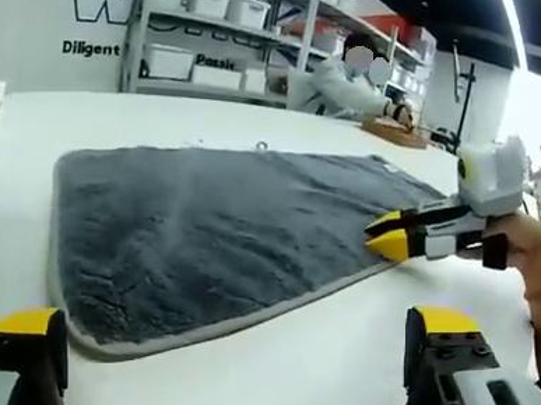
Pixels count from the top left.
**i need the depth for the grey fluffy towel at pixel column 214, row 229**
0.261 m

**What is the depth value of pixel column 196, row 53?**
2.566 m

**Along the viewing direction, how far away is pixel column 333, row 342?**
0.182 m

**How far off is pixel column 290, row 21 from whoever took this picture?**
2.980 m

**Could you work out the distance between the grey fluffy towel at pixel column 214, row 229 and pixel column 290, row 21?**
3.459 m

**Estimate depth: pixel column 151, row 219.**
0.246 m

